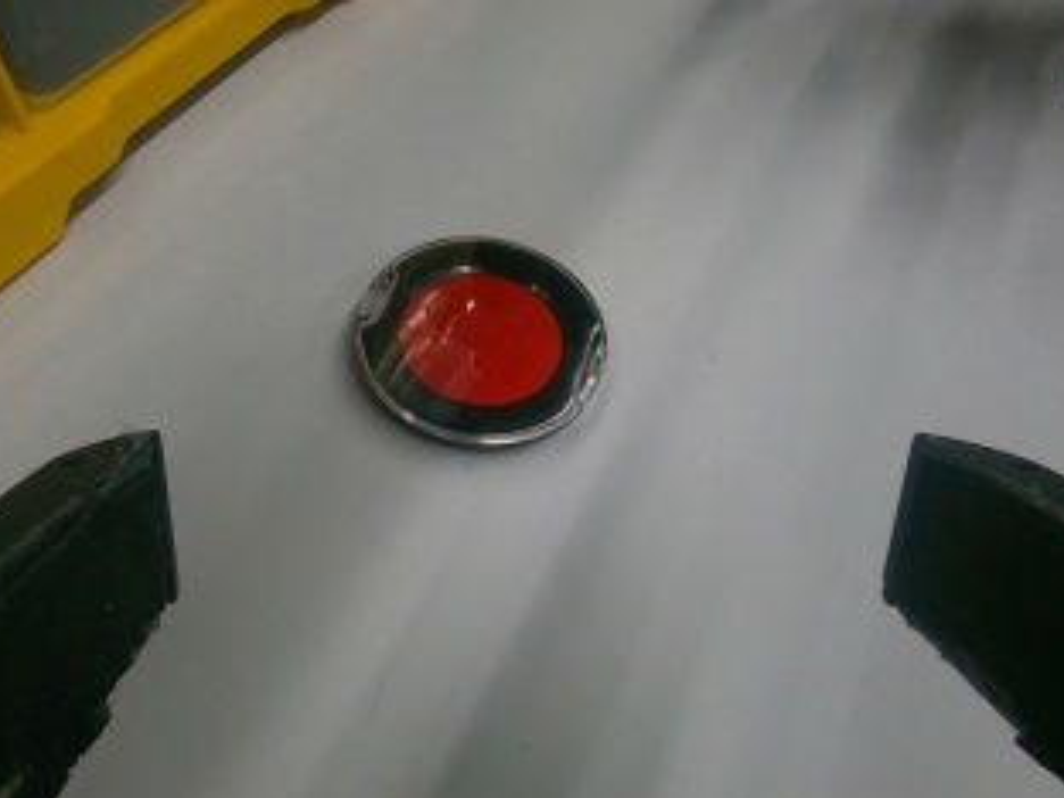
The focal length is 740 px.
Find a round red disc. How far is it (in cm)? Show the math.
Position in the image: (482, 339)
Opposite edges: (400, 339), (560, 339)
Size in the image = 560 − 400 = 160 px
Physical size ≈ 4.1 cm
Depth = focal length × physical size ÷ size in the image = 740 × 4.1 ÷ 160 = 19.0 cm
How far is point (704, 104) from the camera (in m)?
0.259
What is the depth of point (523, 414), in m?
0.176
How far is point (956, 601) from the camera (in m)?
0.079
